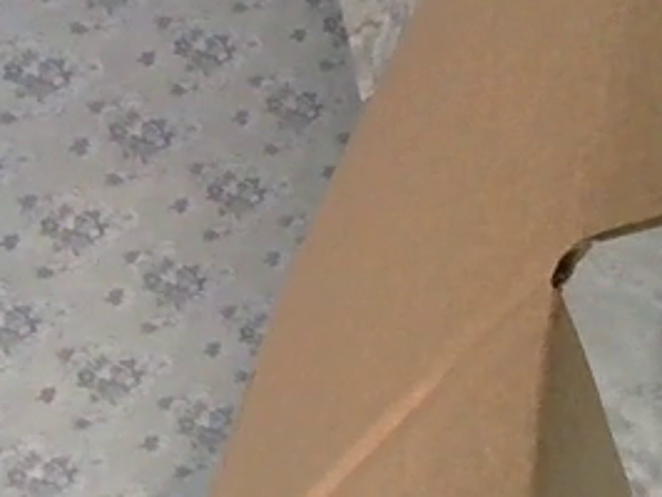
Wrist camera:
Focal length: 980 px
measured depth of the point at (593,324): 0.551 m.
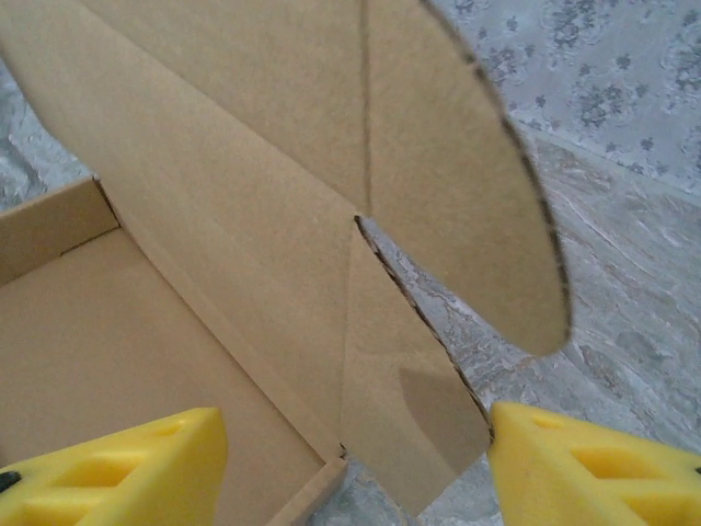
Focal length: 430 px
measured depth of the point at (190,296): 0.283 m.
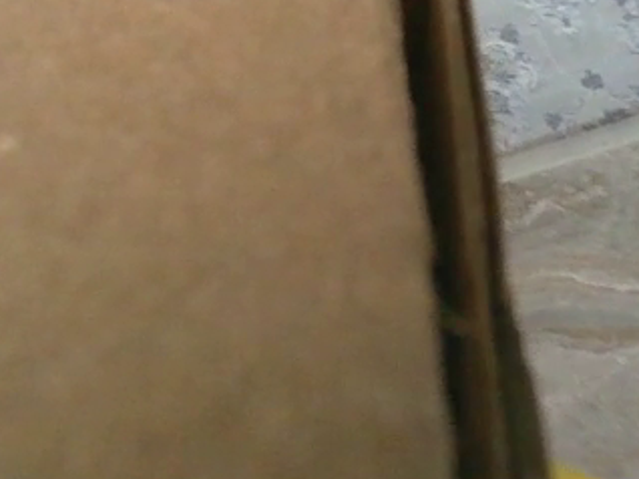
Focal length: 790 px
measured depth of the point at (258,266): 0.050 m.
